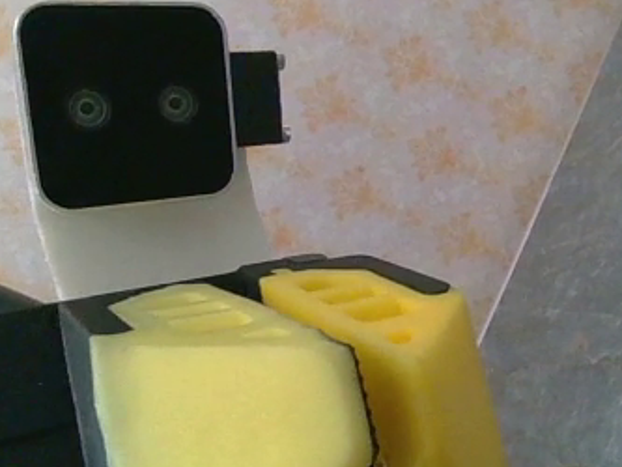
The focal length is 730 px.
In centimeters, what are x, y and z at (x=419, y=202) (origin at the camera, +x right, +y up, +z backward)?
(11.4, 3.2, -75.7)

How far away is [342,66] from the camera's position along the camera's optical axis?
0.732 m

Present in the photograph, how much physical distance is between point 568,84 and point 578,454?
0.436 metres

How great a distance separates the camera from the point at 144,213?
160 mm

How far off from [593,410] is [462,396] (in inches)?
15.89

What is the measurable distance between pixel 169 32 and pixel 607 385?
0.389 m

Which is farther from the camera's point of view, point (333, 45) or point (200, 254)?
point (333, 45)

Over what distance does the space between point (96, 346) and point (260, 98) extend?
0.297ft

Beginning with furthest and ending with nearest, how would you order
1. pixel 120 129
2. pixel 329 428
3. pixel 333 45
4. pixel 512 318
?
pixel 333 45 → pixel 512 318 → pixel 120 129 → pixel 329 428

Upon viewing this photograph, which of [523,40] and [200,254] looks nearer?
[200,254]

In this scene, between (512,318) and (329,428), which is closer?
(329,428)

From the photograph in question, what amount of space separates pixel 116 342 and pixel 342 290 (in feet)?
0.133

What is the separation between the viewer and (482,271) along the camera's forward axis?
770mm

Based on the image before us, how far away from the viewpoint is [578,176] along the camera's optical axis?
612 millimetres

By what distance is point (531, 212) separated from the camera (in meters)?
0.766

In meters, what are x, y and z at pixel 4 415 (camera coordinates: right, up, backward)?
(-0.056, -0.034, -0.141)

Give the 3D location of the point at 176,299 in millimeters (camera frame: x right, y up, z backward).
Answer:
(-22, -11, -124)

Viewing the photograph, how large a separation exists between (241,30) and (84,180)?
59.7 centimetres

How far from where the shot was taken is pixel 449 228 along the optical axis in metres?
0.762

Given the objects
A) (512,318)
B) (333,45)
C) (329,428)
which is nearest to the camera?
(329,428)

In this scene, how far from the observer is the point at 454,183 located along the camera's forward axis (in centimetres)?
75.6

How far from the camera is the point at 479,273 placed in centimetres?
77.0

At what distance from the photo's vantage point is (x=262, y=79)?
0.573ft
